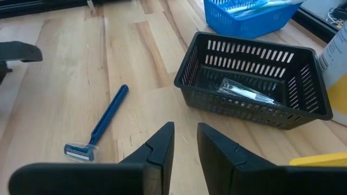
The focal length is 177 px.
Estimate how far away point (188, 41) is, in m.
0.33
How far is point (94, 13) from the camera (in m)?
0.42
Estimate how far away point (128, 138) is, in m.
0.21
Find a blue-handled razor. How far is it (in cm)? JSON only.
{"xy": [100, 124], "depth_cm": 22.0}
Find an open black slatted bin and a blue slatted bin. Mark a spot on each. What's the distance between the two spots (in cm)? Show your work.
Open black slatted bin: at (254, 81), depth ≈ 26.0 cm
Blue slatted bin: at (250, 18), depth ≈ 28.1 cm
Gap across the image ≈ 10.4 cm
Depth gap = 28.1 - 26.0 = 2.1 cm
Distance = √(gap across the image² + depth gap²) = √(10.4² + 2.1²) = 10.6 cm
